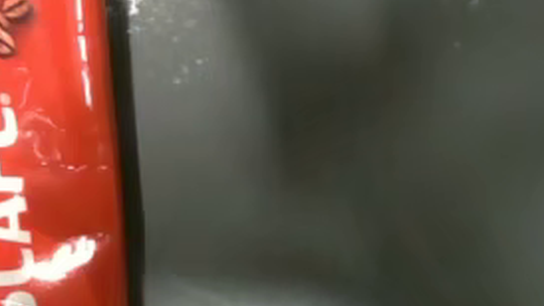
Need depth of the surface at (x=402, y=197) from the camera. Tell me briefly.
Approximately 0.092 m.
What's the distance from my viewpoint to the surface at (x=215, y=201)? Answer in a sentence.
That's 0.094 m.
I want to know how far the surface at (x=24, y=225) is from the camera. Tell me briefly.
Maybe 0.085 m.
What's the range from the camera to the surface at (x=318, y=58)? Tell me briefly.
Around 0.089 m.
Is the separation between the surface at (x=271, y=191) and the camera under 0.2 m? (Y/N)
Y
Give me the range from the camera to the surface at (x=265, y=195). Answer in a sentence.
I'd estimate 0.093 m.
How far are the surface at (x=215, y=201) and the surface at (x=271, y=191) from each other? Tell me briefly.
About 0.008 m.
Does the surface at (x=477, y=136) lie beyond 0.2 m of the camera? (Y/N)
N
